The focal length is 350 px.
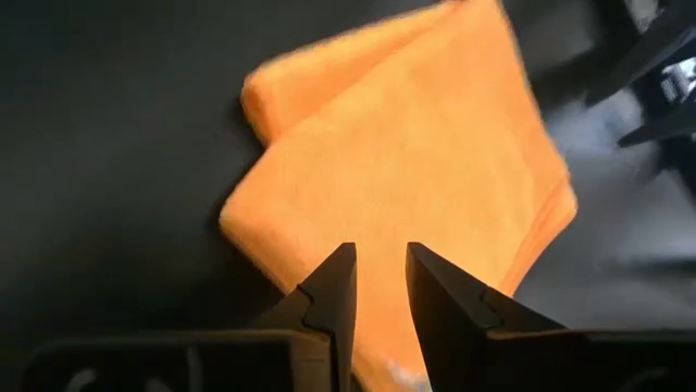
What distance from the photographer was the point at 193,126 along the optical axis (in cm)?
13.6

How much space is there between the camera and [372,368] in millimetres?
149

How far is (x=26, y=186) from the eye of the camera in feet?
0.350

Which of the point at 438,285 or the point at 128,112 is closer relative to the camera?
the point at 438,285

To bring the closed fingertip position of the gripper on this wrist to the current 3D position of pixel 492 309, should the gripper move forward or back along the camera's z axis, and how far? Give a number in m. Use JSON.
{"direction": "back", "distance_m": 0.045}

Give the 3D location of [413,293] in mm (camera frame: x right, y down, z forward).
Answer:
(17, 25, 96)

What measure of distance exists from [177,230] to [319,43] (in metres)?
0.112

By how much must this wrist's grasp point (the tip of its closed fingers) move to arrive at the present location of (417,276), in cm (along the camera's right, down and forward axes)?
(0.7, 0.1, -1.8)

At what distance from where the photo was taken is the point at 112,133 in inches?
4.77

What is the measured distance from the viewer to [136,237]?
12.0cm

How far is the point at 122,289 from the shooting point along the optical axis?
11.5 centimetres

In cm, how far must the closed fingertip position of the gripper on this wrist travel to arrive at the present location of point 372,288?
4.9

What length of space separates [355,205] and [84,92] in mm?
107

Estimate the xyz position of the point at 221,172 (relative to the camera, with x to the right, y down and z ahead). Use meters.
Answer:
(-0.051, -0.011, 0.139)

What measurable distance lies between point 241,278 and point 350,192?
0.186ft

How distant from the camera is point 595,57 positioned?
0.366 meters

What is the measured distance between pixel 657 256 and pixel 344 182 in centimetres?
40.5

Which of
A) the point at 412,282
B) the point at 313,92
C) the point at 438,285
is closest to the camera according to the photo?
the point at 438,285

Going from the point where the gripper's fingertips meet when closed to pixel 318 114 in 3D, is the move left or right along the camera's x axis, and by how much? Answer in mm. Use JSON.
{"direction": "left", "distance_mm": 24}

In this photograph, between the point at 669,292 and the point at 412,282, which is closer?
the point at 412,282

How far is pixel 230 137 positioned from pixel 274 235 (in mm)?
46

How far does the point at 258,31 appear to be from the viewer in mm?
158

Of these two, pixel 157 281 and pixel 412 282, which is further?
pixel 157 281

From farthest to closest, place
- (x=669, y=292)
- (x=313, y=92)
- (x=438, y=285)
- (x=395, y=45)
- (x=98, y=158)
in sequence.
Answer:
(x=669, y=292)
(x=395, y=45)
(x=313, y=92)
(x=98, y=158)
(x=438, y=285)

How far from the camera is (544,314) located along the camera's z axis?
243mm

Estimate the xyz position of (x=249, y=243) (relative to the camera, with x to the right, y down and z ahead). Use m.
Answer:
(-0.037, 0.016, 0.129)

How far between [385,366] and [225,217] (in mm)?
93
